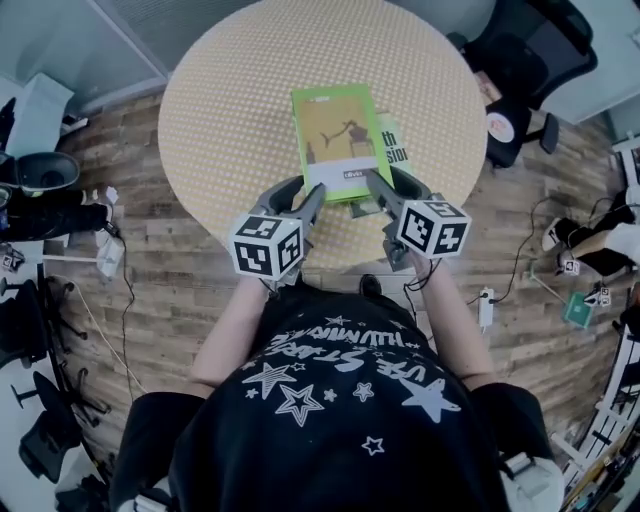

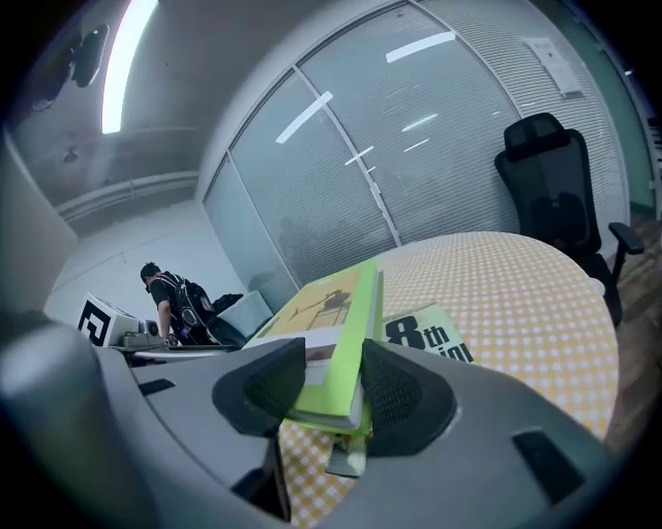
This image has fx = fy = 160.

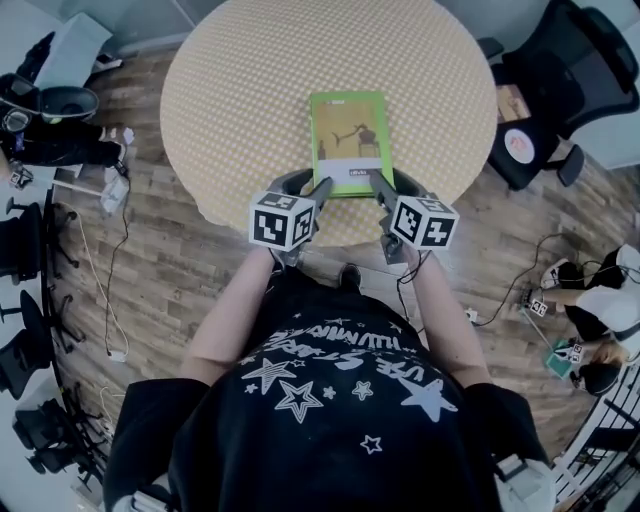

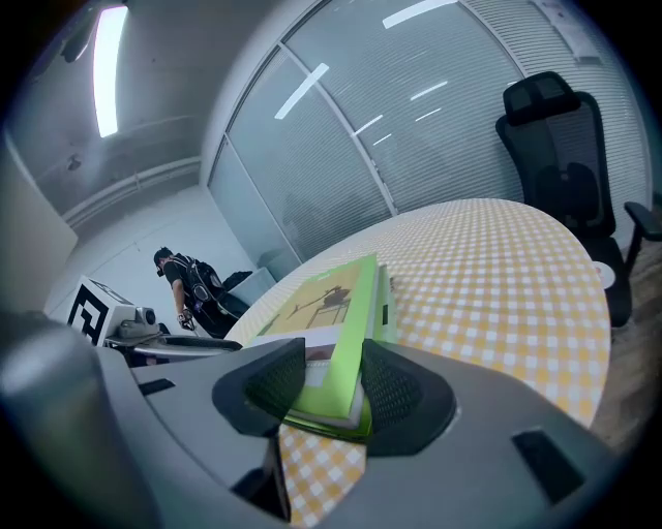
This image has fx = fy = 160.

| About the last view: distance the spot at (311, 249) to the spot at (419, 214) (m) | 1.1 |
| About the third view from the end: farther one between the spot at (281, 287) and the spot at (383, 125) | spot at (281, 287) |
